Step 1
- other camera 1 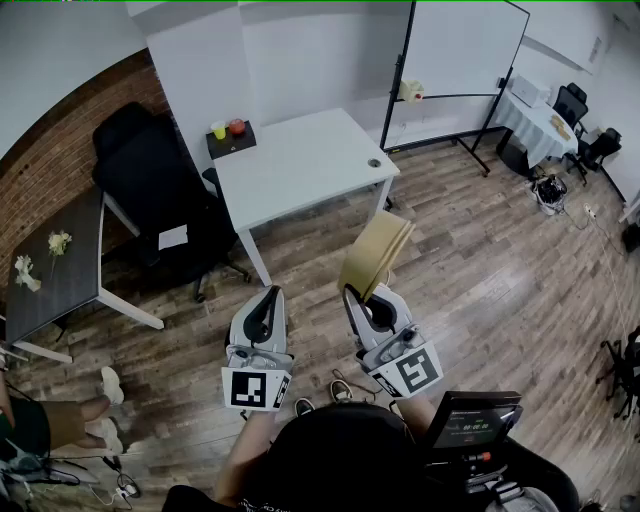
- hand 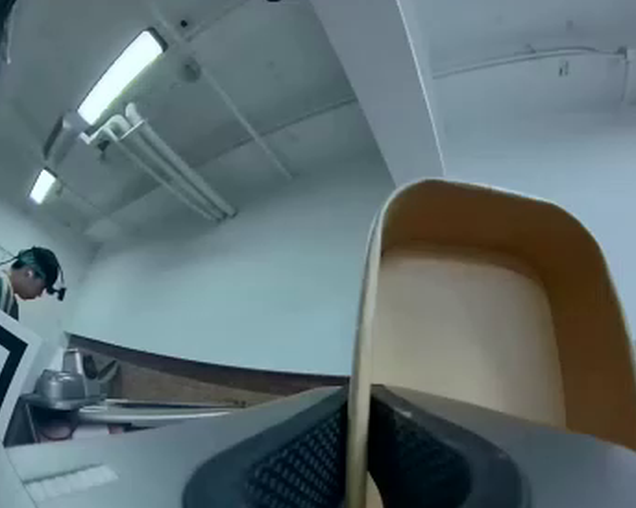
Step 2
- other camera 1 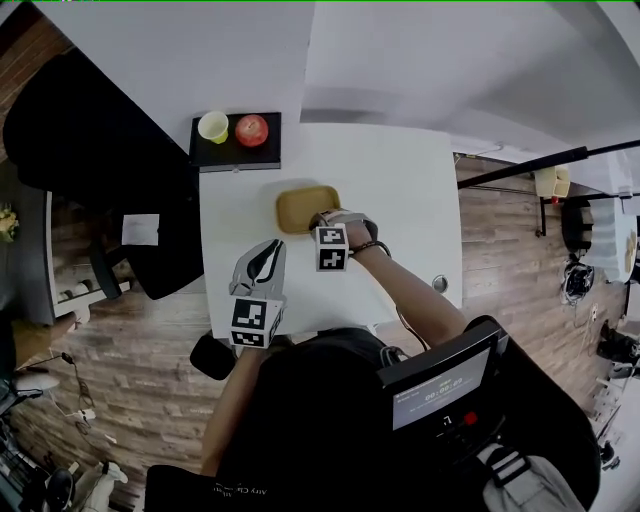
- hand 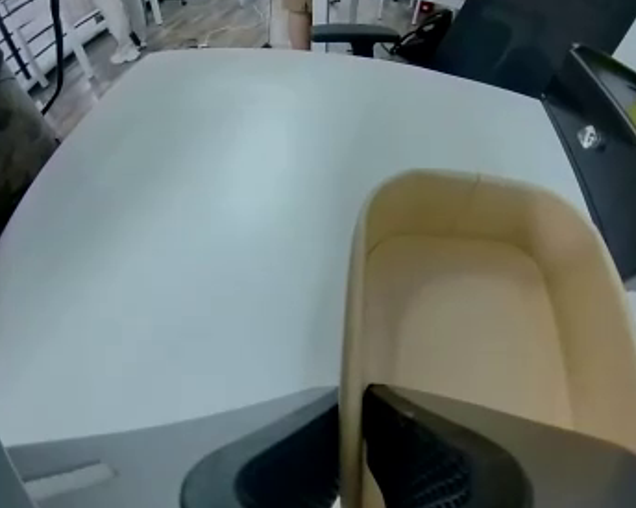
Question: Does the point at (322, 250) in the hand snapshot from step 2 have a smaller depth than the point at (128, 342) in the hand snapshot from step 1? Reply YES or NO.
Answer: YES

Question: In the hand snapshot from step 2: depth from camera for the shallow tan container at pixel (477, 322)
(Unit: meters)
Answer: Approx. 0.14 m

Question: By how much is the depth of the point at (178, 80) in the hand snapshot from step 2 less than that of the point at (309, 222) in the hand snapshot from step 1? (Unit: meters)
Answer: 1.80 m

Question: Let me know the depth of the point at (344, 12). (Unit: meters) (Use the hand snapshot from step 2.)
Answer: Approx. 1.73 m

